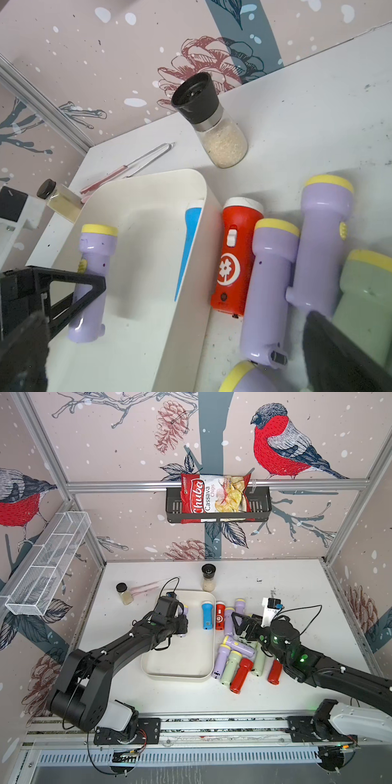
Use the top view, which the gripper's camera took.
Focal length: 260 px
the red flashlight at (234, 261) horizontal side vs hand ... right
the red flashlight at (234, 261) offset from the gripper tips along pointing direction (mm) ... 143
